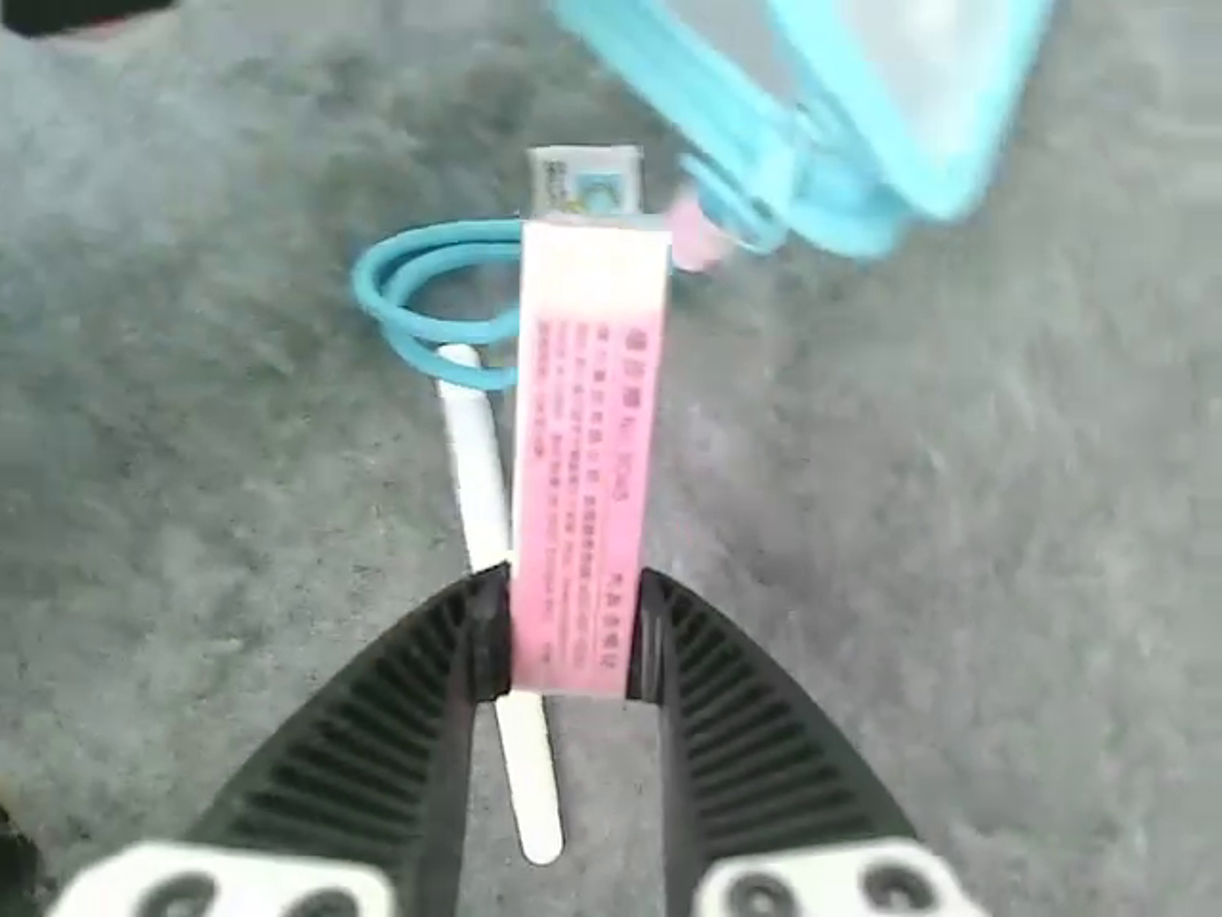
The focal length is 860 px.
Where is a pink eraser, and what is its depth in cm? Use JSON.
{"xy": [596, 281], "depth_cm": 10.7}
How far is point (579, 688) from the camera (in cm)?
12.5
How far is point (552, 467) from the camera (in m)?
0.114
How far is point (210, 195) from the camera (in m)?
0.229
